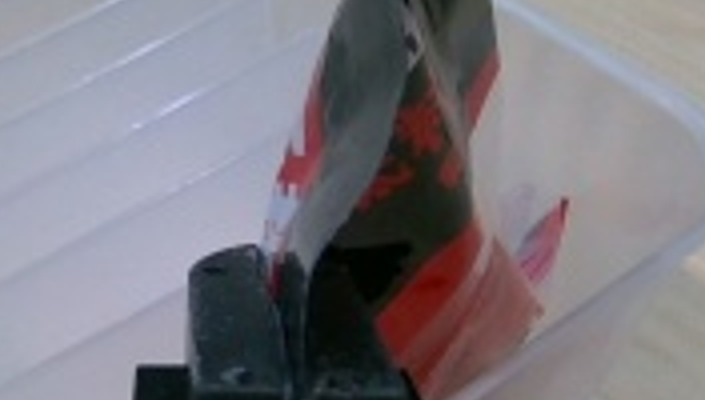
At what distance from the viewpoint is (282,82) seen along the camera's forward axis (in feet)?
0.770

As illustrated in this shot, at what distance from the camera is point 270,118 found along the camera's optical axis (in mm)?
225

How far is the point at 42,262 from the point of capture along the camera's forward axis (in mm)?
188

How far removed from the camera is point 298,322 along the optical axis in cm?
8.7

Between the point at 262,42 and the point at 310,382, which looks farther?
the point at 262,42

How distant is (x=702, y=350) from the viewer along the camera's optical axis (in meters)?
0.250

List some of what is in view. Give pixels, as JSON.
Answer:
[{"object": "clear plastic tray", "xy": [130, 74]}]

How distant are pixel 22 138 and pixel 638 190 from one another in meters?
0.143

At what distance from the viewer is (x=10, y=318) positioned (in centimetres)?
18.3

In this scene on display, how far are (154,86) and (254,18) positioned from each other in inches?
1.64

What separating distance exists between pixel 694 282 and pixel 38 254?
0.594ft

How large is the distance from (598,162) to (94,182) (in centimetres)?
11.3

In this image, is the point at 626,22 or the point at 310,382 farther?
the point at 626,22

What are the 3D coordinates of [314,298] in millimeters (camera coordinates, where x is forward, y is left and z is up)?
(92, 4, -10)

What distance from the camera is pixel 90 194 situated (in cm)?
20.6

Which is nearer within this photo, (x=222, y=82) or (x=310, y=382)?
(x=310, y=382)

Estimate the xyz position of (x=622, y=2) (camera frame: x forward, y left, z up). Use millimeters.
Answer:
(354, -97, 73)

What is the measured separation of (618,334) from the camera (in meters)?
0.173
